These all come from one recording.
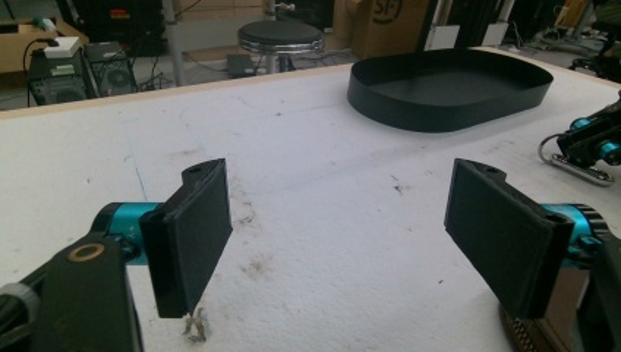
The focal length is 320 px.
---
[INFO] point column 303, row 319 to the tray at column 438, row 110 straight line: 241 mm
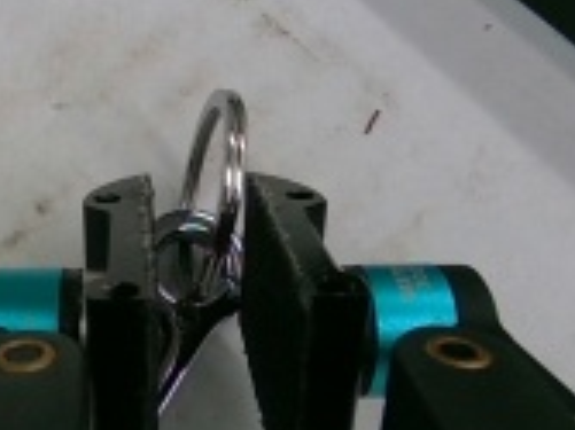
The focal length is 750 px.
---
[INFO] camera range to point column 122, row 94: 127 mm
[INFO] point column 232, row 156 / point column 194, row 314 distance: 24 mm
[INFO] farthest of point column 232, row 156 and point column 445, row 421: point column 232, row 156
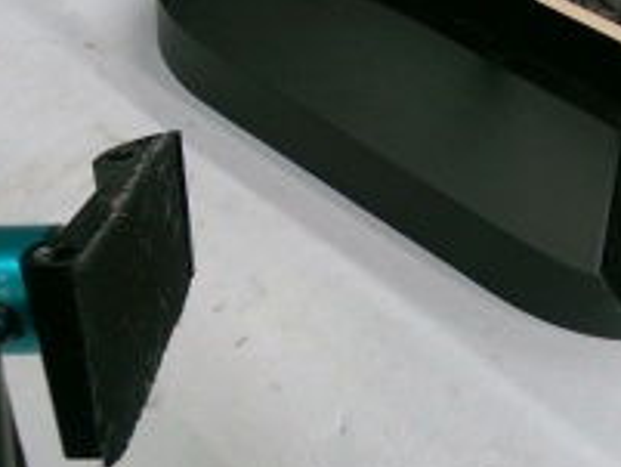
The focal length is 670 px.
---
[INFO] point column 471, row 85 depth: 325 mm
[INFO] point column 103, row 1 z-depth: 329 mm
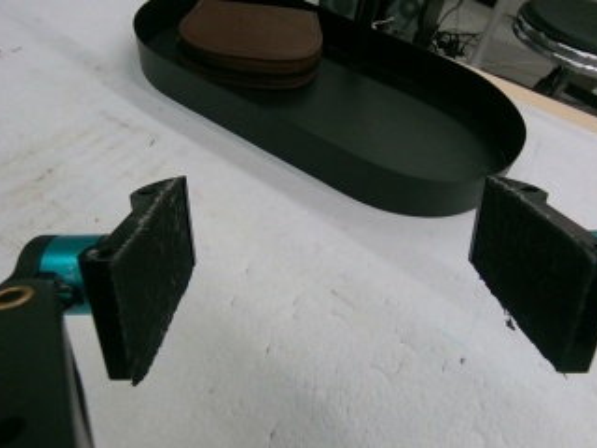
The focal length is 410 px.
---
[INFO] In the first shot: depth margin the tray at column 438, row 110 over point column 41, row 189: 89 mm
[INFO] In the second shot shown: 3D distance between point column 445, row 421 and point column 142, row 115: 78 mm
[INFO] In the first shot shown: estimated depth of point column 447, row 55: 482 mm
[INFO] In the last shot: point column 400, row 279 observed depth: 207 mm
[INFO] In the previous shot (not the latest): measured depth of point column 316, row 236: 249 mm
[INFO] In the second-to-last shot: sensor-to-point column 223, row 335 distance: 216 mm
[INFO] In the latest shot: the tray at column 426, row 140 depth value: 288 mm
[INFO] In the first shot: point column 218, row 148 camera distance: 276 mm
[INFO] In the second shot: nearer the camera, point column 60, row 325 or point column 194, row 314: point column 60, row 325
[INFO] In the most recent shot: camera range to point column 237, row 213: 221 mm
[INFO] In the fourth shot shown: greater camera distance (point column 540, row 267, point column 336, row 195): point column 336, row 195
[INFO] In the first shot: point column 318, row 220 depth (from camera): 211 mm
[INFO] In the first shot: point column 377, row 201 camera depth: 231 mm
